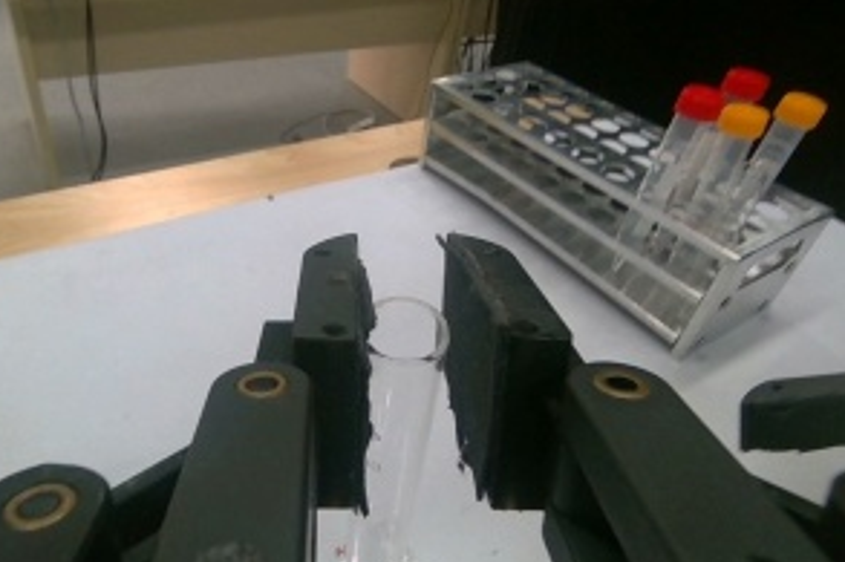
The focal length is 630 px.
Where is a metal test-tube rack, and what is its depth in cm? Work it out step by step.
Position in the image: (534, 145)
Edges: (427, 123), (775, 293)
Size in the image = √((775 - 427)² + (293 - 123)²) = 387 px
Actual size ≈ 25.3 cm
Distance from the camera = focal length × actual size / size in the image = 630 × 25.3 / 387 = 41.2 cm
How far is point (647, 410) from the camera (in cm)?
6.7
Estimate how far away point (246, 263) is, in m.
0.394
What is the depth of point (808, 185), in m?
0.996
